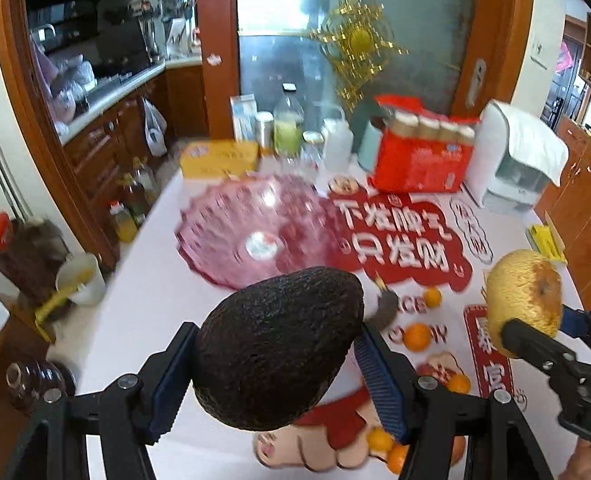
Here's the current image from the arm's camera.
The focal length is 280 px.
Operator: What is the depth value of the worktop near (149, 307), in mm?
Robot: 398 mm
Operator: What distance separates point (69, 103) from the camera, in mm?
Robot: 849 mm
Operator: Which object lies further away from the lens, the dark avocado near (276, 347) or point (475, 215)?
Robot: point (475, 215)
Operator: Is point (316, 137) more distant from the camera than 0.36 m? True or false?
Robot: true
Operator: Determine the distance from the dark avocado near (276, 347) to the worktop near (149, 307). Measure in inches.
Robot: 15.9 in
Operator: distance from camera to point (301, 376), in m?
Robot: 0.076 m
